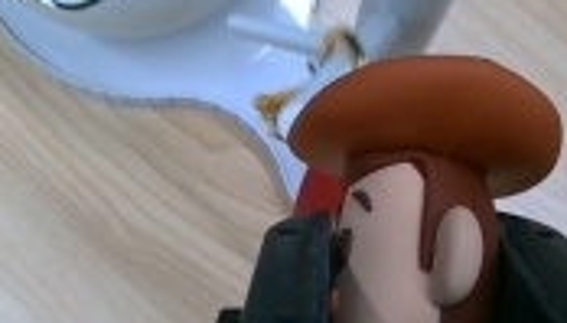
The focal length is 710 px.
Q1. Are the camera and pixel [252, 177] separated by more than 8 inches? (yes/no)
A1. yes

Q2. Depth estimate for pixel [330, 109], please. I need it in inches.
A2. I'd say 3.7 inches.

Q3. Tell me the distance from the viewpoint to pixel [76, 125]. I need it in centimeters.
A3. I'd say 34.8 centimeters.

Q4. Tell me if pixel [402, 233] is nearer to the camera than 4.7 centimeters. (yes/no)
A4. no

